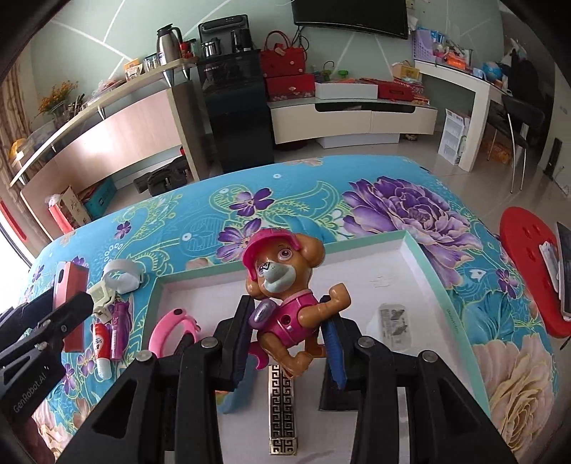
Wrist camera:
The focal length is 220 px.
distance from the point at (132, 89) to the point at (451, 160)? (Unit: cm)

around 224.6 cm

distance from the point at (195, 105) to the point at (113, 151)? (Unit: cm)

around 65.1 cm

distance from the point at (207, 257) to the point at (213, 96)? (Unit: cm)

around 103.5 cm

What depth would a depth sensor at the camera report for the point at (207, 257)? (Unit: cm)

around 26.6 cm

